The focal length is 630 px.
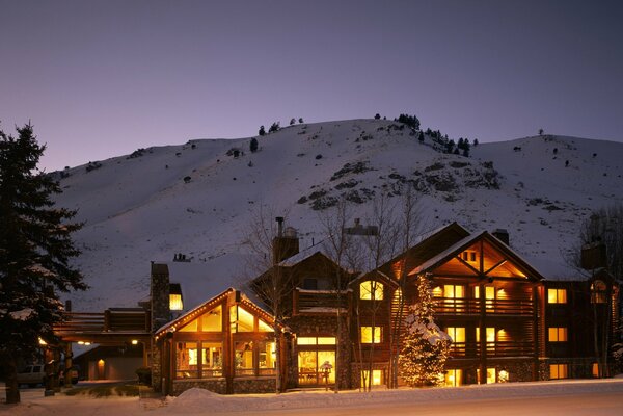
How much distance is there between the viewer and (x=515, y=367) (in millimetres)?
39938

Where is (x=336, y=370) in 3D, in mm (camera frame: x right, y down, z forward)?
(1238, 7909, 30766)

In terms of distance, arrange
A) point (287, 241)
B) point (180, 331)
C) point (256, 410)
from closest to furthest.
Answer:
point (256, 410) → point (180, 331) → point (287, 241)

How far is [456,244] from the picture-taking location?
38.6m

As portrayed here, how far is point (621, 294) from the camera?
4325 centimetres

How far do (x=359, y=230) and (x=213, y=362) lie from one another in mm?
13697

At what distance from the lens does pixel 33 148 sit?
26625 mm

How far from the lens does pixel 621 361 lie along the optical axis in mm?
41250

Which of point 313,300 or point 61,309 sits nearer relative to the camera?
point 61,309

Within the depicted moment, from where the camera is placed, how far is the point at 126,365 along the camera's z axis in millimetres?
50906

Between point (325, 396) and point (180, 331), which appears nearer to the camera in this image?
point (325, 396)

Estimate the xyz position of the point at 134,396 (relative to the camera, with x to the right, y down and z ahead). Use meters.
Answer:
(-9.06, 9.64, 32.34)

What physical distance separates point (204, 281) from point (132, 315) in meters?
4.85

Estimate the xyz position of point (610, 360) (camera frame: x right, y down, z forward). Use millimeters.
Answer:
(19658, 10017, 41625)

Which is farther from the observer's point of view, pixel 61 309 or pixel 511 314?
pixel 511 314

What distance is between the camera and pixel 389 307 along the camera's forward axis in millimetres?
33375

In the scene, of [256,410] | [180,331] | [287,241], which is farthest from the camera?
[287,241]

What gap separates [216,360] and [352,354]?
770cm

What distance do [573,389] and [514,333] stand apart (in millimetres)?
11734

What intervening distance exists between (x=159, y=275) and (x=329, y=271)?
951 centimetres

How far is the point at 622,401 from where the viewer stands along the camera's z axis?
25375 mm

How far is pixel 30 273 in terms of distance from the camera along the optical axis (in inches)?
986

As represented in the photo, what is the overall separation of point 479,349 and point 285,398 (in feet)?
60.4
